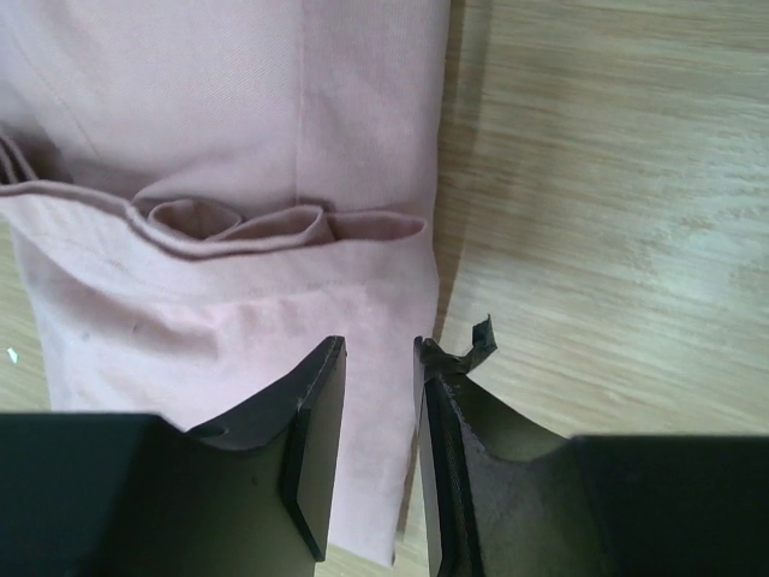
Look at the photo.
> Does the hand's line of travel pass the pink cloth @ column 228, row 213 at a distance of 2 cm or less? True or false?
false
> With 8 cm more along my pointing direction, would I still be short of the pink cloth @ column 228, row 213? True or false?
false
